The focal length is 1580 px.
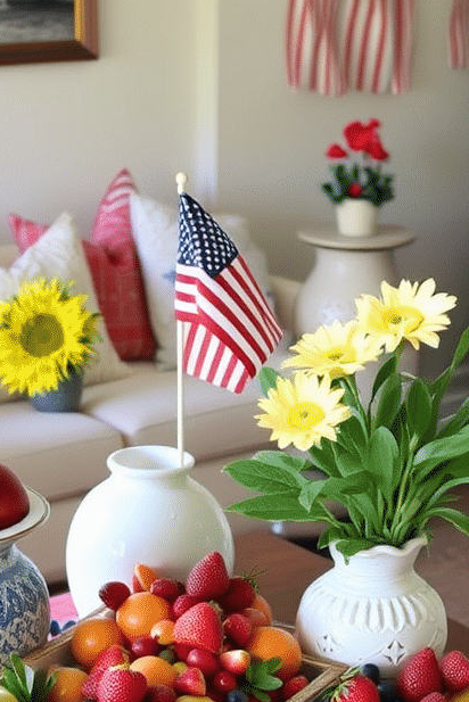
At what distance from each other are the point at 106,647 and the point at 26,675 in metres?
0.10

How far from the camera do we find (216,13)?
191 inches

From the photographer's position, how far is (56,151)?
468 centimetres

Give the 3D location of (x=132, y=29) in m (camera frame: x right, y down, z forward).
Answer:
(-0.30, -0.95, 4.77)

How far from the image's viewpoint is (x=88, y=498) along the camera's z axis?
1786 mm

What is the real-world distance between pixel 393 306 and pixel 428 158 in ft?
12.6

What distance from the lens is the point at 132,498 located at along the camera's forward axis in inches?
68.5

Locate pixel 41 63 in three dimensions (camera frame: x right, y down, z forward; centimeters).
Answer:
(-55, -81, 457)

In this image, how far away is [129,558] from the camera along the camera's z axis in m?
1.73

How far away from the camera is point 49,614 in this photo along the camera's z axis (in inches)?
66.1

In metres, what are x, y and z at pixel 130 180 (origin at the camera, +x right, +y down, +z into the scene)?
(-0.30, -0.49, 4.59)

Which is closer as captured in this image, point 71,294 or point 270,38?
point 71,294

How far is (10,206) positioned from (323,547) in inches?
120

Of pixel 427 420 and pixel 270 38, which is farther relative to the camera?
pixel 270 38

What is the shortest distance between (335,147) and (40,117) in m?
0.89

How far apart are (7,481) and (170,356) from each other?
281cm

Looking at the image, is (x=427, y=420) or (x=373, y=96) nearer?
(x=427, y=420)

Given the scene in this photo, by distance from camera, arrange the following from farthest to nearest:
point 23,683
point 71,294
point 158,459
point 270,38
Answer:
point 270,38, point 71,294, point 158,459, point 23,683

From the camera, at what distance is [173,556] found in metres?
1.72

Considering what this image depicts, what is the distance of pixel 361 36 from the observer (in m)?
5.15

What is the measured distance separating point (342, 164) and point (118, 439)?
5.24 feet

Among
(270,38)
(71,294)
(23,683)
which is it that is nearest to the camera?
(23,683)

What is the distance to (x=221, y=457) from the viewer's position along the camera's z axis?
4.15m
